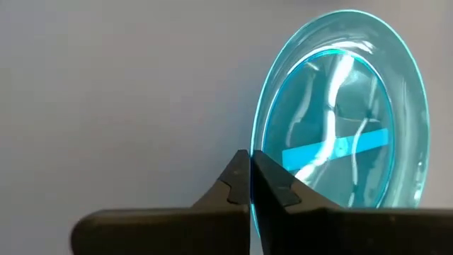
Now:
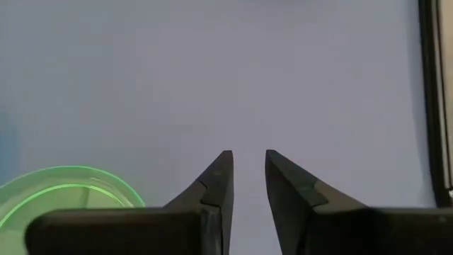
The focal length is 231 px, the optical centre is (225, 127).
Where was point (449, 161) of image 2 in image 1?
out of view
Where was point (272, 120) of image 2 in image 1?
out of view
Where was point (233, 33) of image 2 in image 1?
[146, 63]
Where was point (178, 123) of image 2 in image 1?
out of view
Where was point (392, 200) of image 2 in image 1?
out of view
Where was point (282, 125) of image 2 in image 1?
out of view
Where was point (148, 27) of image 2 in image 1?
out of view
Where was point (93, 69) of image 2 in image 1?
out of view
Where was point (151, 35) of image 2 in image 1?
out of view
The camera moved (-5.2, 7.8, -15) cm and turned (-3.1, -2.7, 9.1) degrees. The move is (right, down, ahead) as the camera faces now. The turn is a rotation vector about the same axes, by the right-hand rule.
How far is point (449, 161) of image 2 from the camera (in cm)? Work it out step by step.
Same point in image 1: out of view, so can't triangulate
Depth ≈ 34.1 cm
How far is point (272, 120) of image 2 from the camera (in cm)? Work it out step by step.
Same point in image 1: out of view, so can't triangulate
Depth ≈ 27.9 cm
